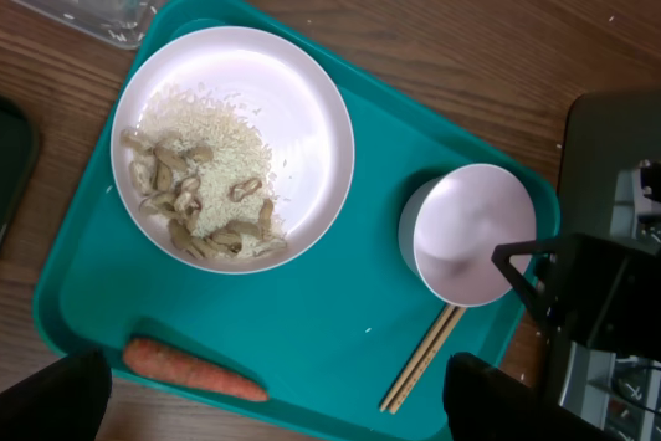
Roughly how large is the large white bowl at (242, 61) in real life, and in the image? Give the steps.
Actual size ≈ 18.4 cm
Edge pixels: (232, 27), (232, 272)
Size in the image = 272 - 27 = 245 px
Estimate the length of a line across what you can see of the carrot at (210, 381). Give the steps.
Actual size ≈ 12.5 cm
Edge pixels: (124, 349), (262, 401)
Size in the image = √((262 - 124)² + (401 - 349)²) = 147 px
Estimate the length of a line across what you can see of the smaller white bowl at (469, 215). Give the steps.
Actual size ≈ 11.6 cm
Edge pixels: (422, 280), (519, 183)
Size in the image = √((519 - 422)² + (280 - 183)²) = 137 px
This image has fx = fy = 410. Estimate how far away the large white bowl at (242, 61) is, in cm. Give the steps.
Distance from the camera = focal length × actual size / size in the image = 410 × 18.4 / 245 = 30.8 cm
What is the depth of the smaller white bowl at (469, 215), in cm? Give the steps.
Distance from the camera = focal length × actual size / size in the image = 410 × 11.6 / 137 = 34.7 cm
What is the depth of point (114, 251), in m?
0.314
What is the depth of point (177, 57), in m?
0.295
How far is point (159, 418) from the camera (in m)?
0.341
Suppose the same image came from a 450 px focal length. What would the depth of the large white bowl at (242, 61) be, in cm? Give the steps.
Distance from the camera = focal length × actual size / size in the image = 450 × 18.4 / 245 = 33.8 cm
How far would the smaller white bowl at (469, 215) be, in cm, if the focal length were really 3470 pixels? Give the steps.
Distance from the camera = focal length × actual size / size in the image = 3470 × 11.6 / 137 = 293.8 cm
